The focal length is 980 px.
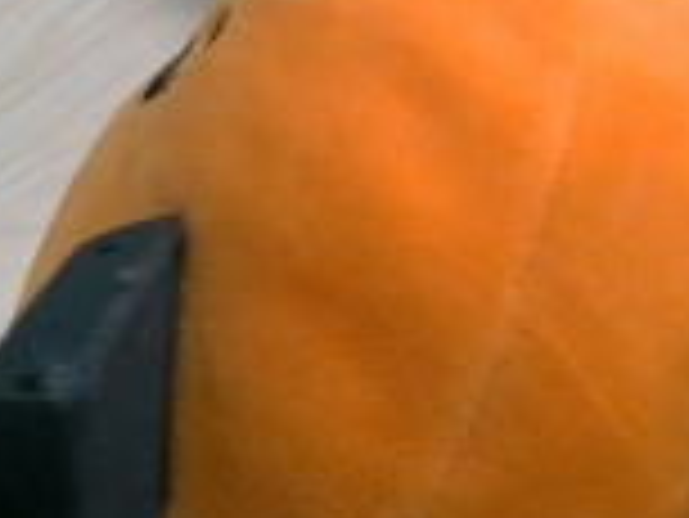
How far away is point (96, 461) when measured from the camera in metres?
0.07

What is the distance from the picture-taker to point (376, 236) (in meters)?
0.08

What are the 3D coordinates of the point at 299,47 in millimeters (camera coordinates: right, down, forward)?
(-4, -19, 85)

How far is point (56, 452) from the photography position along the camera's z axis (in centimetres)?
6.4

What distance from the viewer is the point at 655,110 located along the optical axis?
8.1 centimetres

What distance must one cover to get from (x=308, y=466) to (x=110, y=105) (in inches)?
8.67

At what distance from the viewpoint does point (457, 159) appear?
0.08 meters

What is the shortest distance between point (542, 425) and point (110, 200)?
51 mm

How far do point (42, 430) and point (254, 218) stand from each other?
0.087 feet

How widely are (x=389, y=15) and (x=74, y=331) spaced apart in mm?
37

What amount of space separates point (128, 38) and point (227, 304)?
239 millimetres

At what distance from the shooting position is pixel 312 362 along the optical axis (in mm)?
78

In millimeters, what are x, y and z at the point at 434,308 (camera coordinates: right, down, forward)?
(7, 4, 76)

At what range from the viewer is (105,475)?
2.73 inches

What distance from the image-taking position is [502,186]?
7.8 cm

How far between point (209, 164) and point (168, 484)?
0.091 ft

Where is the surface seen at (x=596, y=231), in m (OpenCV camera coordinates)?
(0.020, -0.002, 0.078)

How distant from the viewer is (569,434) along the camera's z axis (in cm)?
7.6
